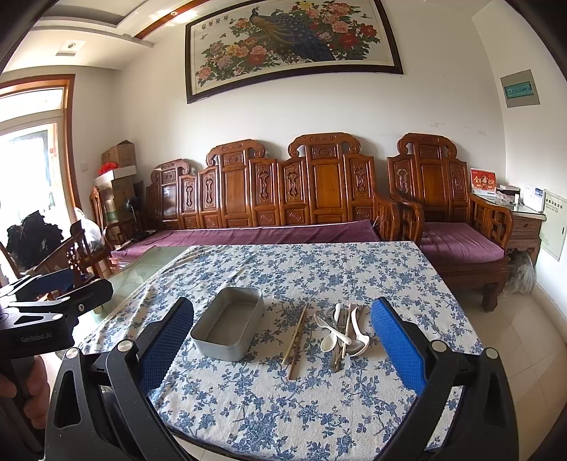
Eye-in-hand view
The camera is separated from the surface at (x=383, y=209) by 1.1 meters.
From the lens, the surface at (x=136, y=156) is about 1.9 meters away.
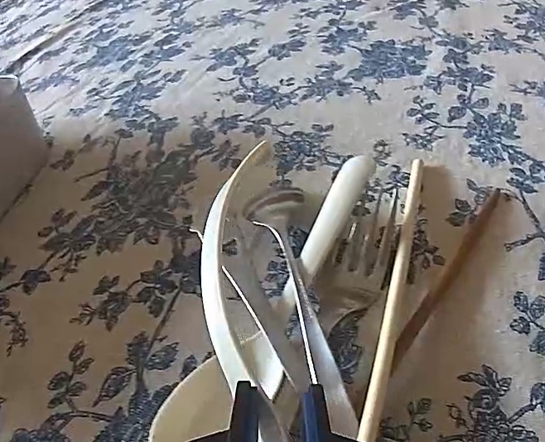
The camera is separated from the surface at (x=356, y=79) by 0.3 meters.
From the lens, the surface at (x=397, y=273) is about 0.2 meters away.
